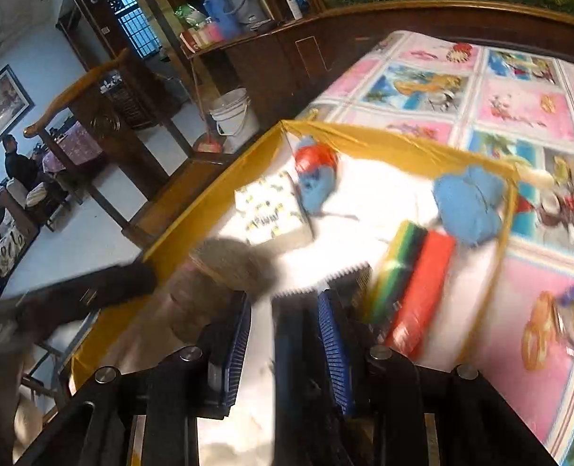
The striped sponge at pixel x=397, y=273 lies at roughly 14.1 cm from the camera.
The blue cloth at pixel x=471, y=202 lies at roughly 14.1 cm from the camera.
The red block at pixel x=426, y=292 lies at roughly 13.1 cm from the camera.
The surface at x=158, y=182 lies at roughly 92.4 cm from the camera.
The surface at x=159, y=379 lies at roughly 6.3 cm from the camera.
